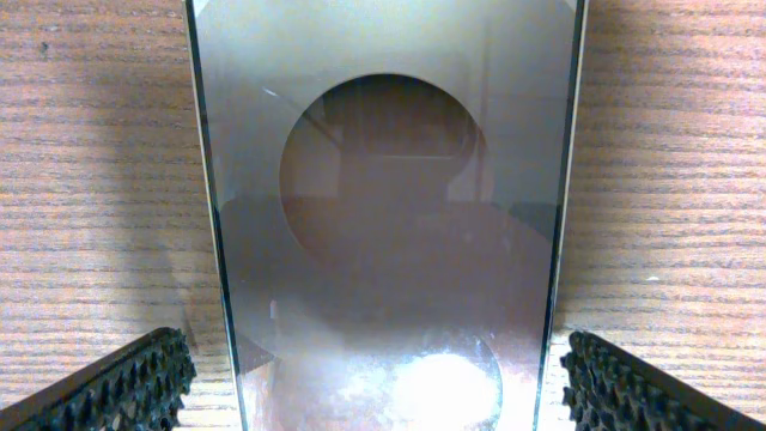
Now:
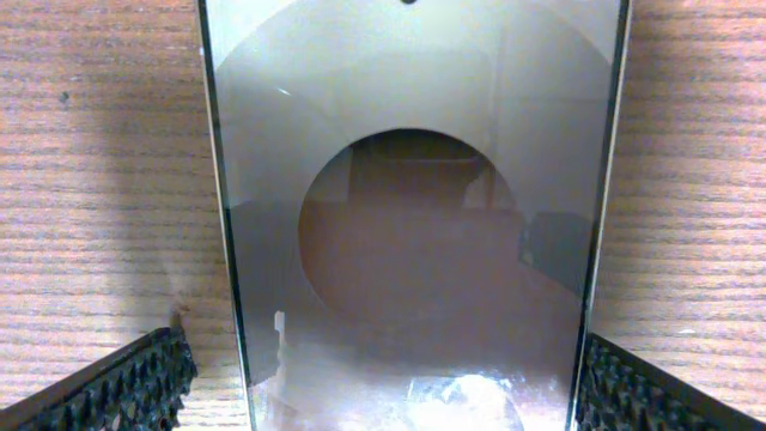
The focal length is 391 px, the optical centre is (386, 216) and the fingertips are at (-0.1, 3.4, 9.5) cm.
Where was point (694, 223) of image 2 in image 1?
[657, 173]
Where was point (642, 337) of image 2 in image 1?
[611, 284]
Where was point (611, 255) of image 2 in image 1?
[579, 206]
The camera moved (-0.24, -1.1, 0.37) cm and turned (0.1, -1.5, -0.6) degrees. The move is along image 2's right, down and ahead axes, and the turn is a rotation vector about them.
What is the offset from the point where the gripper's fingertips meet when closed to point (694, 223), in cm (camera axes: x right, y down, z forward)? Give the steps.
In image 1: (657, 173)
Lens distortion: small
Corrected for the turn = (657, 173) rotated by (-0.1, 1.5, 0.6) degrees = (673, 176)
Shift in y = 176 - 223 = -47 px
Pixels from centre = 176 - 216 = -40 px
Depth = (focal length * move down - pixels from centre * move ahead) / shift = (391 * (-1.1) - (-40) * 0.37) / (-47) = (-430.1 - (-14.8)) / (-47) = -415.3 / (-47) = 8.8 cm
Right of the camera = (x - centre x) * depth / focal length = (694 - 386) * 8.8 / 391 = 6.9 cm
Down from the camera = (y - centre y) * depth / focal length = (223 - 216) * 8.8 / 391 = 0.2 cm
From the fingertips = (right, down, depth) - fingertips = (6.9, 0.2, 8.8) - (-0.1, 3.4, 9.5) = (7.0, -3.2, -0.7) cm
Would closing now pinch that exact spot? no
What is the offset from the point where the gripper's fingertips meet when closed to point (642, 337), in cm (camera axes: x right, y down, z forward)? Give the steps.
In image 1: (611, 284)
Lens distortion: small
Corrected for the turn = (611, 284) rotated by (-0.1, 1.5, 0.6) degrees = (624, 288)
Shift in y = 288 - 337 = -49 px
Pixels from centre = 288 - 216 = 72 px
Depth = (focal length * move down - pixels from centre * move ahead) / shift = (391 * (-1.1) - 72 * 0.37) / (-49) = (-430.1 - 26.64) / (-49) = -456.74 / (-49) = 9.3 cm
Right of the camera = (x - centre x) * depth / focal length = (642 - 386) * 9.3 / 391 = 6.1 cm
Down from the camera = (y - centre y) * depth / focal length = (337 - 216) * 9.3 / 391 = 2.9 cm
From the fingertips = (right, down, depth) - fingertips = (6.1, 2.9, 9.3) - (-0.1, 3.4, 9.5) = (6.2, -0.5, -0.2) cm
Would closing now pinch that exact spot? no
